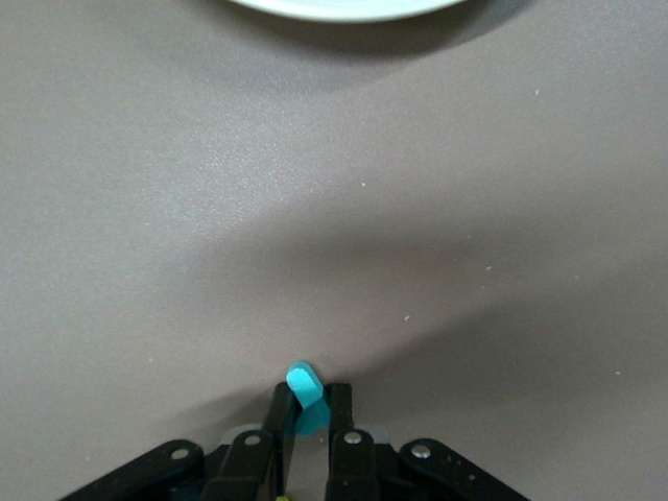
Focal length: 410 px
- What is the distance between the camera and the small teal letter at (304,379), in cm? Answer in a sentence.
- The small teal letter at (304,379) lies at roughly 15.1 cm from the camera.
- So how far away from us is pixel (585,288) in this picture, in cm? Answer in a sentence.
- The z-distance from the camera to pixel (585,288) is 15.7 cm.
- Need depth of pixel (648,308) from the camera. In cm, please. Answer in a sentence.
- Pixel (648,308) has a depth from the camera of 15.8 cm.
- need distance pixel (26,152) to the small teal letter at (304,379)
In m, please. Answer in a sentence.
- From pixel (26,152) to the small teal letter at (304,379) it is 0.130 m.
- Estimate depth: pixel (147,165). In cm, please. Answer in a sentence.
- Pixel (147,165) sits 14.7 cm from the camera.
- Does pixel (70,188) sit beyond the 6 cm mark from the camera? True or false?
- True
